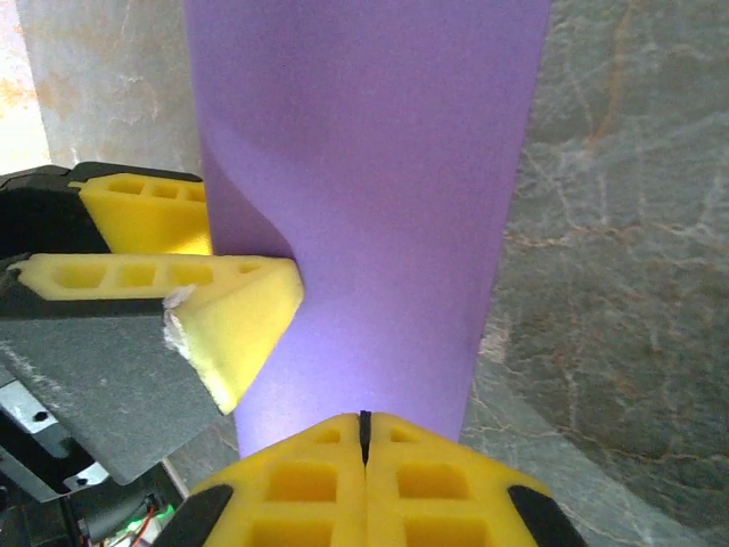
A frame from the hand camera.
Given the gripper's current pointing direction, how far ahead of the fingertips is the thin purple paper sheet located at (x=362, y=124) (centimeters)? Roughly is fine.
4
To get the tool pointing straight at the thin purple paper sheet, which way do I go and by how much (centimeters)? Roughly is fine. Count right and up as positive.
0, 6
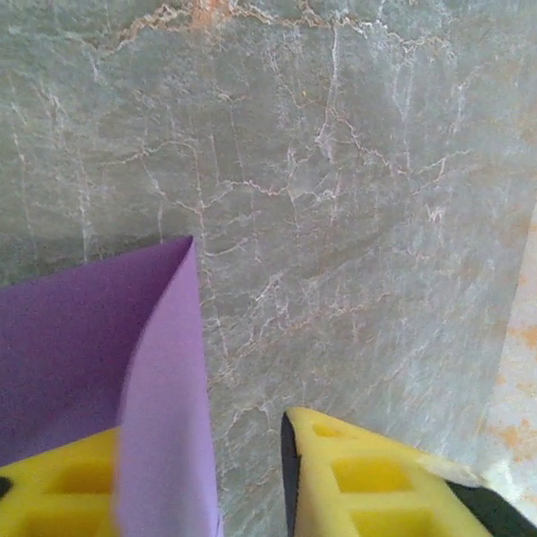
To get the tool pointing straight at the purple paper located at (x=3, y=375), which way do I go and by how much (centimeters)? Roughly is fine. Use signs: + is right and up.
-5, 2
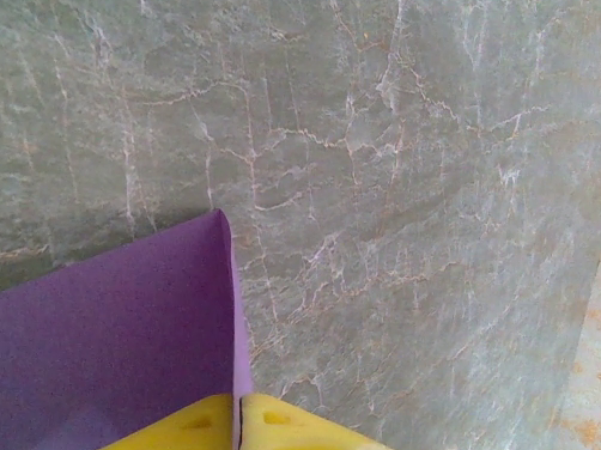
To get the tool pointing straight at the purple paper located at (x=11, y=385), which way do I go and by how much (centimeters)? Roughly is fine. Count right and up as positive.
-4, 1
